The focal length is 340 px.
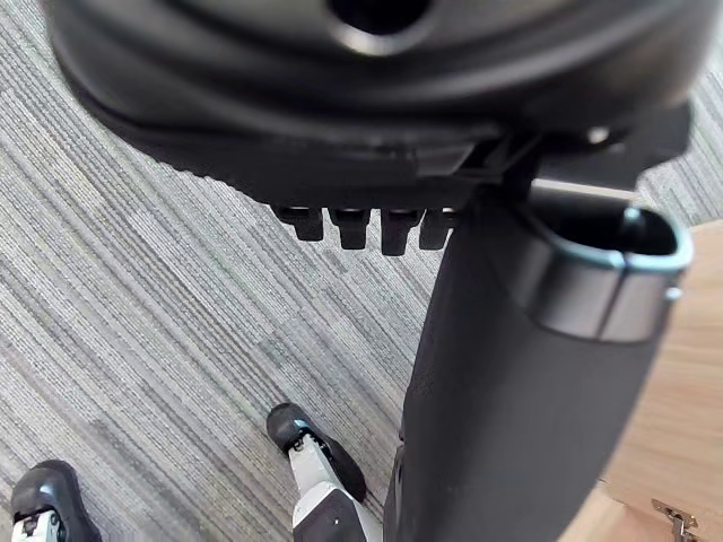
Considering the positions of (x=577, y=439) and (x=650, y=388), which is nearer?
(x=577, y=439)

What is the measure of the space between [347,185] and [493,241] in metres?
0.031

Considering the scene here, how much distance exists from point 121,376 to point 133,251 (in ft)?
0.569

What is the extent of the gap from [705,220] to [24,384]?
4.465 ft

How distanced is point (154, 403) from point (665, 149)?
0.577 meters

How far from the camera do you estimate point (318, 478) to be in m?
0.373

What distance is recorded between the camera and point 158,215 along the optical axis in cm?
48.5

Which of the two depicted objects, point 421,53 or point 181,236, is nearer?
point 421,53

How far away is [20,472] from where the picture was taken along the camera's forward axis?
41.9 centimetres

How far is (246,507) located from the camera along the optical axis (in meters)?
0.490

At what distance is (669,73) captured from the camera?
0.128 ft

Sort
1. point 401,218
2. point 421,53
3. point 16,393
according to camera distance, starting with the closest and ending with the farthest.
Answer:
point 421,53, point 401,218, point 16,393

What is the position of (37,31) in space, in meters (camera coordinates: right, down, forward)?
(-0.483, -0.368, 0.457)

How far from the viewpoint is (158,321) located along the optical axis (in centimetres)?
47.7

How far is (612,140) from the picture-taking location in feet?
0.151

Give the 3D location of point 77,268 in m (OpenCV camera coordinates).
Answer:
(-0.405, -0.028, 0.454)

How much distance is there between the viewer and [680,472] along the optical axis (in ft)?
1.445

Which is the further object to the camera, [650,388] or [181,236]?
[181,236]

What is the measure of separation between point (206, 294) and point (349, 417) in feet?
0.952

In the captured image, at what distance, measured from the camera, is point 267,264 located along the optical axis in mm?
523

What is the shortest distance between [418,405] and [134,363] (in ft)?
1.751

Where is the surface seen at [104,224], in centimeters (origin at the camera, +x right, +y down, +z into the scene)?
(-37.7, -9.0, 46.6)

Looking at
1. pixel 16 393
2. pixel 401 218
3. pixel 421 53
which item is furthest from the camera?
pixel 16 393
